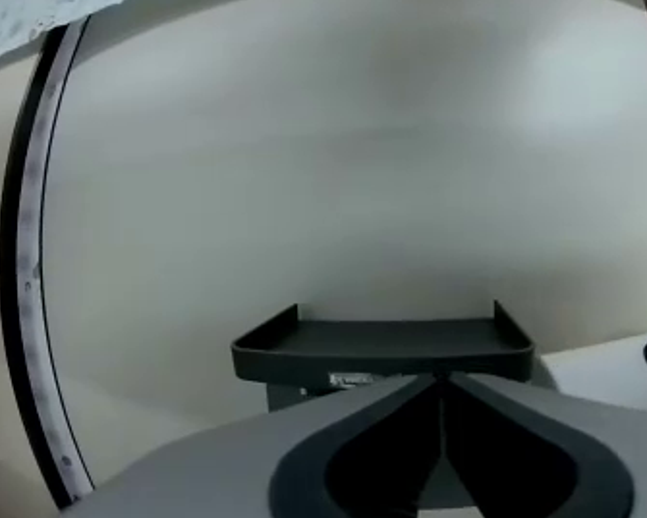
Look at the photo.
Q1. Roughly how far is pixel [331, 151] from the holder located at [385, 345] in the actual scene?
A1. 17.3 cm

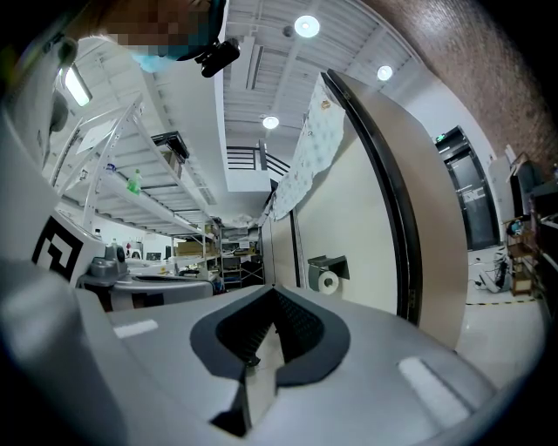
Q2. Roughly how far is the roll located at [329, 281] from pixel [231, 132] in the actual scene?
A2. 546.0 cm

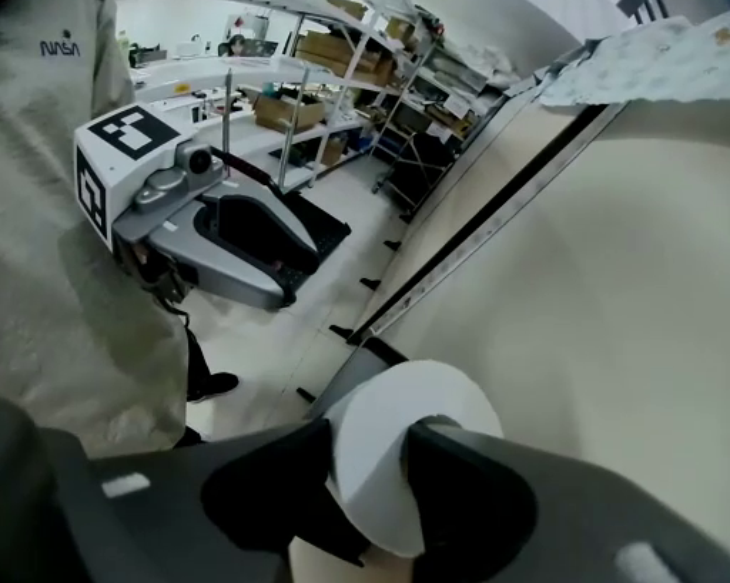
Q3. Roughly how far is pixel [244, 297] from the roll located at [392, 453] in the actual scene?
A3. 12.0 cm

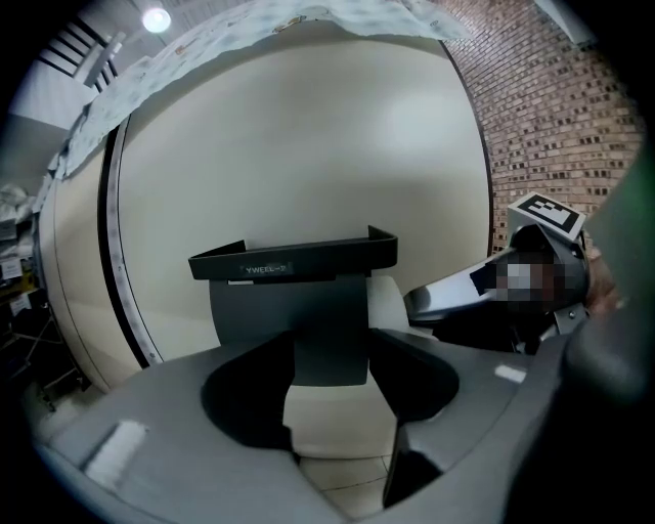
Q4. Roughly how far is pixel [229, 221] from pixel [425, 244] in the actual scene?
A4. 28.4 cm

